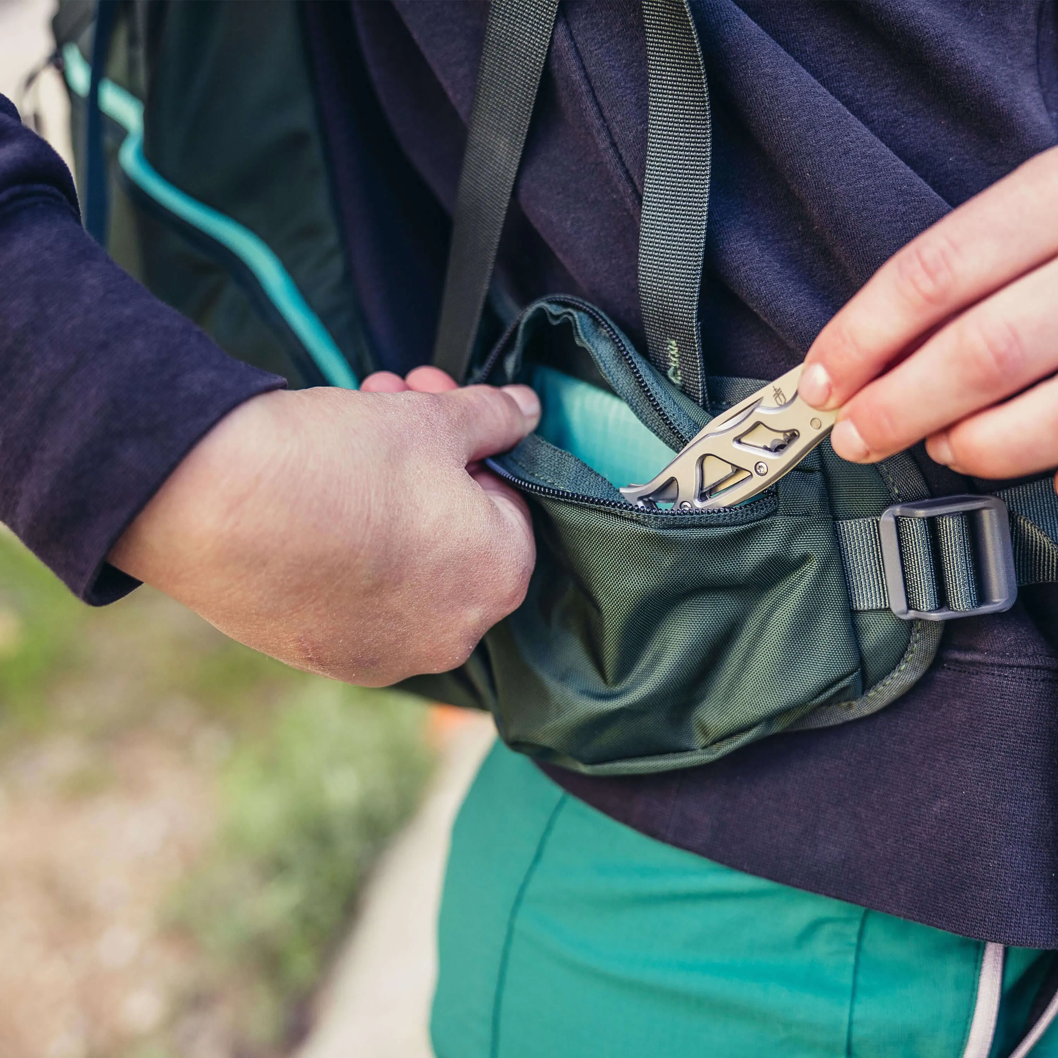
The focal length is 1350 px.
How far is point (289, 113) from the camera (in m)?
0.486
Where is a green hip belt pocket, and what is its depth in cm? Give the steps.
Position in the image: (674, 577)
Opposite edges: (479, 374), (814, 725)
Span in pixels = √((814 - 479)² + (725 - 374)²) = 485 px
Physical span ≈ 15.1 cm
Depth = focal length · physical span / span in pixels = 1350 · 15.1 / 485 = 42.0 cm
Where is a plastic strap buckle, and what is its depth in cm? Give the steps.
Position in the image: (983, 554)
Opposite edges: (881, 552), (1013, 555)
Span in pixels = √((1013 - 881)² + (555 - 552)²) = 132 px
Physical span ≈ 3.8 cm
Depth = focal length · physical span / span in pixels = 1350 · 3.8 / 132 = 38.9 cm
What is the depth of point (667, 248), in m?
0.402
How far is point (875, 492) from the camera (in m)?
0.409
